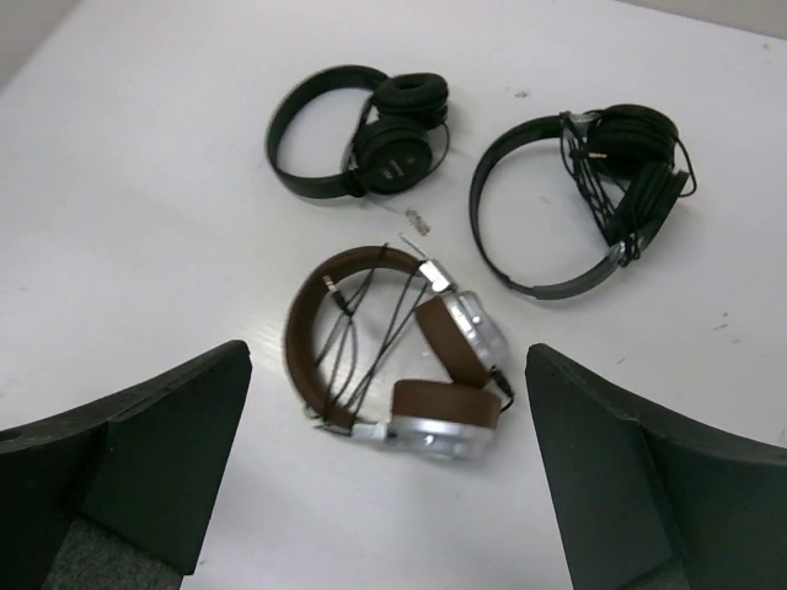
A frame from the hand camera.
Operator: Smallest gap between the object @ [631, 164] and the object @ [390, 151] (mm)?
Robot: 30
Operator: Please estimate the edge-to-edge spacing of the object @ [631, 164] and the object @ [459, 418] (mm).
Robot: 33
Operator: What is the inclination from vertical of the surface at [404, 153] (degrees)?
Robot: 12
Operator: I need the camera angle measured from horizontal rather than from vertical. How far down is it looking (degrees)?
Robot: 69
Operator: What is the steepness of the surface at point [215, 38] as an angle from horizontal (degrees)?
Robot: 0
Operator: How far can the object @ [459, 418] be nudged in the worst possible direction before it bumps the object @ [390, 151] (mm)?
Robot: 66
